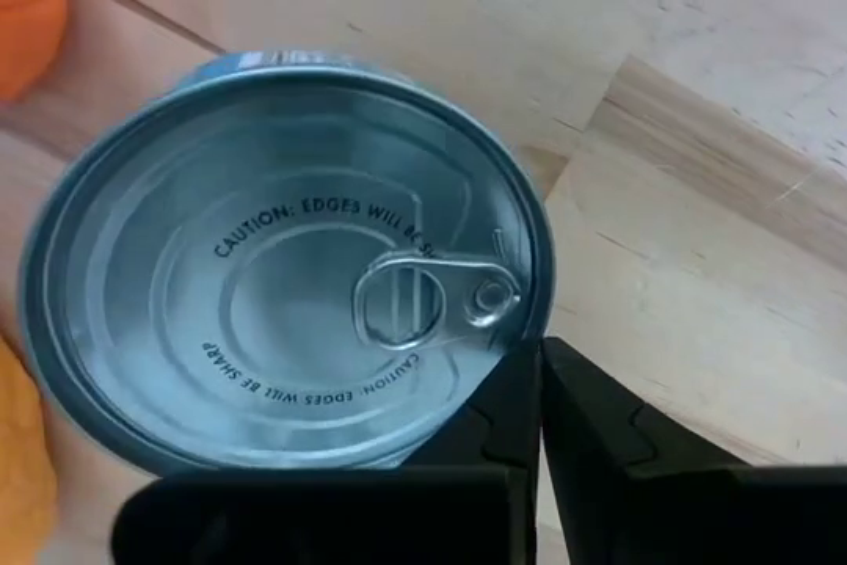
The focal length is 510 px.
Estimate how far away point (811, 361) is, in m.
0.138
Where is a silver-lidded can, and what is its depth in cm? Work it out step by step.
Position in the image: (287, 264)
Edge pixels: (97, 440), (459, 110)
Size in the image = √((459 − 97)² + (440 − 110)²) = 490 px
True size ≈ 10.9 cm
Distance = focal length × true size / size in the image = 510 × 10.9 / 490 = 11.3 cm
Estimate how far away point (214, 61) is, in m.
0.114
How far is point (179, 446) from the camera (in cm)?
11.7
